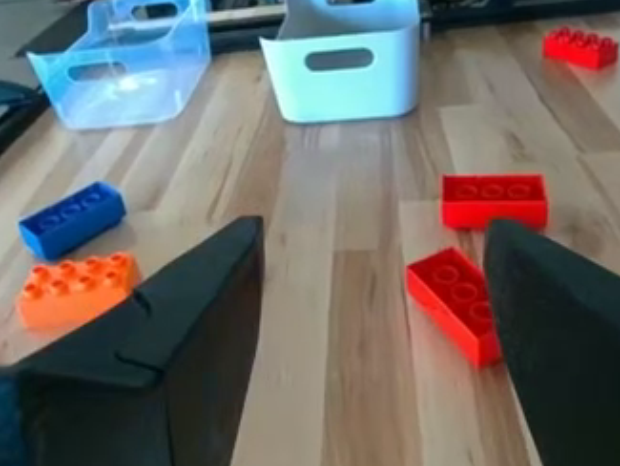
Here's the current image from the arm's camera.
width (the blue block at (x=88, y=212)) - 3.3 cm
